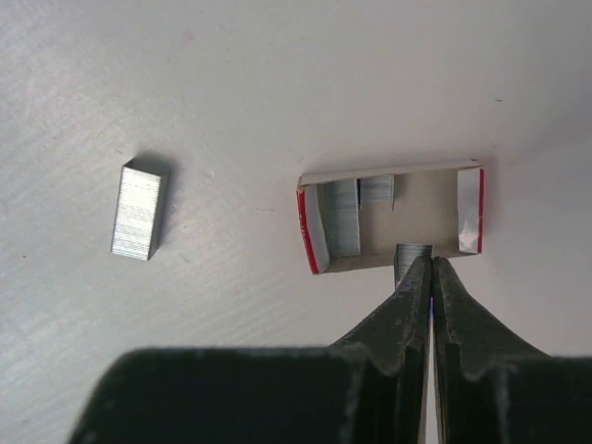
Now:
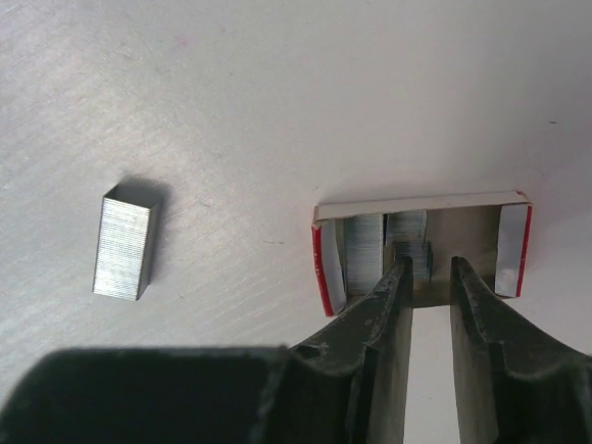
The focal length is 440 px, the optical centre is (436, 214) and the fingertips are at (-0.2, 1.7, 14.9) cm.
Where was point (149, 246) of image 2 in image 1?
[159, 212]
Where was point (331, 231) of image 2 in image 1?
[314, 197]
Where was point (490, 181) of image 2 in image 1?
[449, 148]
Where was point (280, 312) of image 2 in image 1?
[273, 273]
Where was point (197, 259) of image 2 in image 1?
[200, 224]
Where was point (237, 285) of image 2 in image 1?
[234, 248]
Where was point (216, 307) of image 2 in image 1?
[217, 269]
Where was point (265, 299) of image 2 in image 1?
[260, 261]
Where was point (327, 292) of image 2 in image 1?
[312, 253]
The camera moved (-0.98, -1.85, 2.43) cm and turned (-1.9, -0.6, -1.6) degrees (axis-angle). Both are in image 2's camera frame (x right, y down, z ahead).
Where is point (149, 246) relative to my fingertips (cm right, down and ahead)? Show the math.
Same point in image 1: (159, 212)
Lens distortion: small
With the camera's turn undone = (159, 212) rotated by (1.9, 0.6, 1.6) degrees = (165, 190)
Disparity in y = 190 − 246 = -56 px
Pixels from centre = 190 − 214 = -24 px
Depth = (focal length × move down − pixels from centre × move ahead) / disparity = (440 × (-1.85) − (-24) × 2.43) / (-56) = (-814 − (-58.32)) / (-56) = -755.68 / (-56) = 13.5 cm
Right of the camera = (x − centre x) × depth / focal length = (149 − 436) × 13.5 / 440 = -8.8 cm
Down from the camera = (y − centre y) × depth / focal length = (246 − 214) × 13.5 / 440 = 1.0 cm
From the fingertips = (right, down, depth) − fingertips = (-8.8, 1.0, 13.5) − (-0.2, 1.7, 14.9) = (-8.6, -0.7, -1.4) cm
Is that point where the fingertips would close? no
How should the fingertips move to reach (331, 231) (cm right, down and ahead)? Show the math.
Same point in image 1: (314, 197)
Lens distortion: small
With the camera's turn undone = (314, 197) rotated by (1.9, 0.6, 1.6) degrees = (319, 179)
Disparity in y = 179 − 231 = -52 px
Pixels from centre = 179 − 214 = -35 px
Depth = (focal length × move down − pixels from centre × move ahead) / disparity = (440 × (-1.85) − (-35) × 2.43) / (-52) = (-814 − (-85.05)) / (-52) = -728.95 / (-52) = 14.0 cm
Right of the camera = (x − centre x) × depth / focal length = (331 − 436) × 14.0 / 440 = -3.3 cm
Down from the camera = (y − centre y) × depth / focal length = (231 − 214) × 14.0 / 440 = 0.5 cm
From the fingertips = (right, down, depth) − fingertips = (-3.3, 0.5, 14.0) − (-0.2, 1.7, 14.9) = (-3.1, -1.2, -0.9) cm
Is that point where the fingertips would close? maybe
